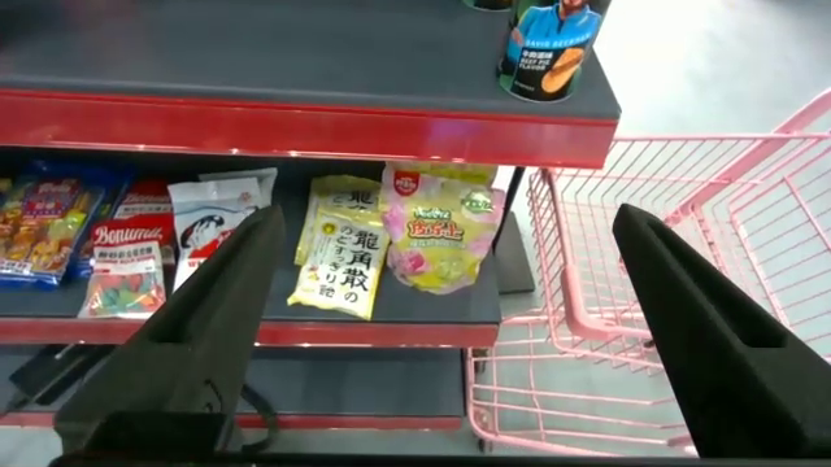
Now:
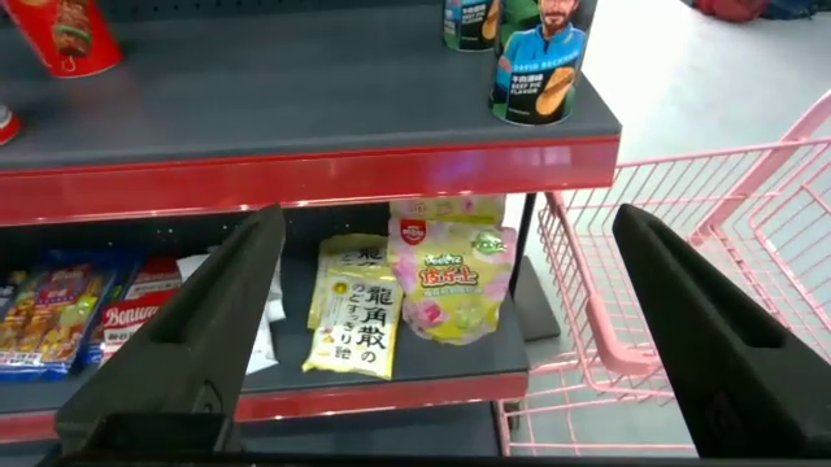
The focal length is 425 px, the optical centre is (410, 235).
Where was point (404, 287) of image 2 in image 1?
[391, 235]
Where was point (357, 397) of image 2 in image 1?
[337, 333]
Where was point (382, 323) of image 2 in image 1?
[366, 267]
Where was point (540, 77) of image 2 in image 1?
[550, 55]
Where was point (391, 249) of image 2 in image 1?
[383, 198]
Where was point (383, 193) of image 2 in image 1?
[377, 152]
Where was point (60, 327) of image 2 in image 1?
[49, 240]
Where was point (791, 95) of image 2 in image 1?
[801, 76]
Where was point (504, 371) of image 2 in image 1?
[477, 322]
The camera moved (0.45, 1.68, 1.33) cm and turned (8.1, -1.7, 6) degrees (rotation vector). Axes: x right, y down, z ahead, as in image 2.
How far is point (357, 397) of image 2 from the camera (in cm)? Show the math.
Match in image 1: (337, 333)
Lens distortion: small
Corrected for the turn = (337, 333) rotated by (-8.1, 1.7, -6) degrees = (361, 405)
Disparity in y = 405 - 397 = 8 px, too small to triangulate
Depth: about 62.9 cm
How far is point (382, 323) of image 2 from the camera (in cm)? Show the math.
Match in image 1: (366, 267)
Lens distortion: small
Corrected for the turn = (366, 267) rotated by (-8.1, 1.7, -6) degrees = (385, 332)
Disparity in y = 332 - 323 = 9 px, too small to triangulate
Depth: about 66.5 cm
